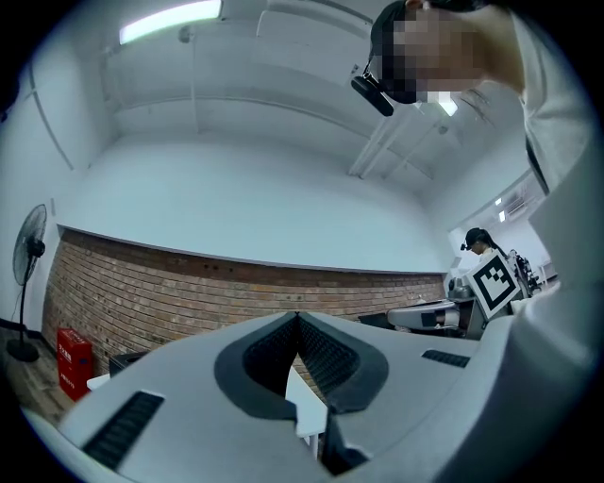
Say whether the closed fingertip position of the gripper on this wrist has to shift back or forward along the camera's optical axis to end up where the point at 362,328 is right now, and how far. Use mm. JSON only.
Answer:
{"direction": "back", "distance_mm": 32}

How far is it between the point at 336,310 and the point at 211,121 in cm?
280.4

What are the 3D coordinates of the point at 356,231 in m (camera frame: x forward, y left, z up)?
(1.461, -0.575, 0.107)

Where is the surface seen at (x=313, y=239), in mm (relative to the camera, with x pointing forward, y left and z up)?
(1248, -101, 21)

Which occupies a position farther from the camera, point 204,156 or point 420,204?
point 420,204

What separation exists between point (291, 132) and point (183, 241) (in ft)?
6.321

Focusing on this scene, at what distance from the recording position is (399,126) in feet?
4.484

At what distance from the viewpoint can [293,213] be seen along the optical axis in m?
1.303

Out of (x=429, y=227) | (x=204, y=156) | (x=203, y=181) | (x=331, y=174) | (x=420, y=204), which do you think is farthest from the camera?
(x=420, y=204)

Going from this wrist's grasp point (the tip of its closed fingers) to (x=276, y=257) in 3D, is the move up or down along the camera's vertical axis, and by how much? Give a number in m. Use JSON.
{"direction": "down", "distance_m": 0.065}

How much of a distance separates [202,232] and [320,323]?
1.176 meters

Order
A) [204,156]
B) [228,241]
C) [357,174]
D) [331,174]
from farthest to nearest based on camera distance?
[357,174]
[331,174]
[204,156]
[228,241]

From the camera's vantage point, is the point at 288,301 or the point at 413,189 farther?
the point at 413,189

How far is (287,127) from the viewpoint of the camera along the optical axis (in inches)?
66.04

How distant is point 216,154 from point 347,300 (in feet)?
6.943

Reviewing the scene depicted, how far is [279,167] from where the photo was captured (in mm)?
1543

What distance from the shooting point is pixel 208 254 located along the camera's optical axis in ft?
2.994

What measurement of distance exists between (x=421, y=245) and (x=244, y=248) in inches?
94.00

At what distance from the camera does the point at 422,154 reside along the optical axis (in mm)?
1994

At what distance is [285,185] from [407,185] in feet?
8.865

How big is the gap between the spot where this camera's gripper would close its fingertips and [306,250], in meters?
1.063

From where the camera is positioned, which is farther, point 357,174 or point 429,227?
point 429,227

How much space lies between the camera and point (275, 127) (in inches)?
65.54

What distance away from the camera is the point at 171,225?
0.894 meters

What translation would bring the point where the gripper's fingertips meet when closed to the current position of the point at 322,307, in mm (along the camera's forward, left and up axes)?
(1023, -161, -501)

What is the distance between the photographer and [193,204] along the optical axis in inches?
40.71

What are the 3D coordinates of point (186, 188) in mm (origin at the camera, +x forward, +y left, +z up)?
(1070, 1082, 500)
